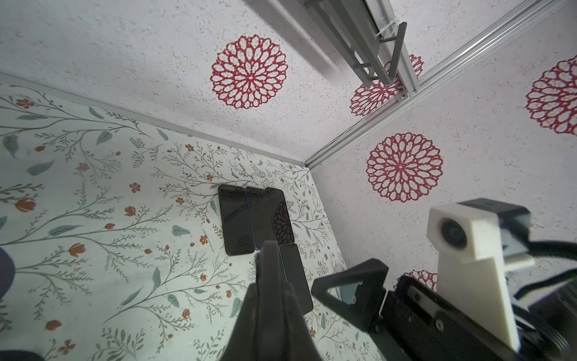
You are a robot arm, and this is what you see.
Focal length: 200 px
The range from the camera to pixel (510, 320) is 12.7 cm.
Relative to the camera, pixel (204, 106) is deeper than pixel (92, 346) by 25.0 cm.
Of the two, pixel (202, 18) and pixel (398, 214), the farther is pixel (398, 214).
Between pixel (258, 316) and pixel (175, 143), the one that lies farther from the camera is pixel (175, 143).
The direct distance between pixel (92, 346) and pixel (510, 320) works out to 37.5 cm.
